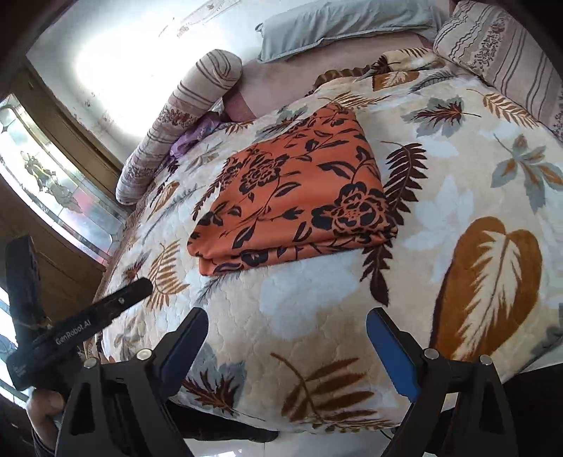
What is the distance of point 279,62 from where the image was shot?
0.489 metres

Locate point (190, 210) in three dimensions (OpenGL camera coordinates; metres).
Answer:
(-0.212, 0.081, -0.454)

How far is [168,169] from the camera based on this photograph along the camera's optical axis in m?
0.712

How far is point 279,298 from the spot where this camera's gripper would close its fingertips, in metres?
0.090

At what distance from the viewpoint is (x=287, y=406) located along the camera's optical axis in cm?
16.2

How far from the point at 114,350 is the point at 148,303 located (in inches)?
7.71

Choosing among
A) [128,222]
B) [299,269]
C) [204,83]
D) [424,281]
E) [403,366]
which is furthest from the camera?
[128,222]

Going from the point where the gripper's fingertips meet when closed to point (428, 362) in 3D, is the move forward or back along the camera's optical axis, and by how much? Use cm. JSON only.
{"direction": "back", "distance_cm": 6.8}

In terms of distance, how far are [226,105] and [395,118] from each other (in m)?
0.591

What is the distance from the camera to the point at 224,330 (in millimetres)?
230

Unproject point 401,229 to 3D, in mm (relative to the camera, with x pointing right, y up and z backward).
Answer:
(115, 17, -193)

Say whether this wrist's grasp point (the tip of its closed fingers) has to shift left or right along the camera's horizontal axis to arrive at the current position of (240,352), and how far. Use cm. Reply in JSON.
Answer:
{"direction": "left", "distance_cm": 4.7}

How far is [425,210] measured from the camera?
0.621ft

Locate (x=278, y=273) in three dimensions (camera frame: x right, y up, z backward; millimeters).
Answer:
(-7, -29, -235)

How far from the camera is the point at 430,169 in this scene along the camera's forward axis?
8.31 inches

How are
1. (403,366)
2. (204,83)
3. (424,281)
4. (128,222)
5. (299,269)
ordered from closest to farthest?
(403,366), (424,281), (299,269), (204,83), (128,222)

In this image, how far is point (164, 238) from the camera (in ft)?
1.475

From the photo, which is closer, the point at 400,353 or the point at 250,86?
the point at 400,353

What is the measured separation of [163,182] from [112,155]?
711 mm

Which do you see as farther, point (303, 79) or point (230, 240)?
point (303, 79)

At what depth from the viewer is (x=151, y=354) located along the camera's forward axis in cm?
6.7

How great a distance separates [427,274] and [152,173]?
3.034 ft

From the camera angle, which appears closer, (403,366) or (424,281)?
(403,366)

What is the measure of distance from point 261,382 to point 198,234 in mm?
200

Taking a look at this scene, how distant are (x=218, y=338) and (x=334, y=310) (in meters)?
0.138

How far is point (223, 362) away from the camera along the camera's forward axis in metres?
0.211

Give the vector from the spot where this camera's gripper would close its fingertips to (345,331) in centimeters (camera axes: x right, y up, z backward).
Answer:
(5.1, -3.5, -4.0)
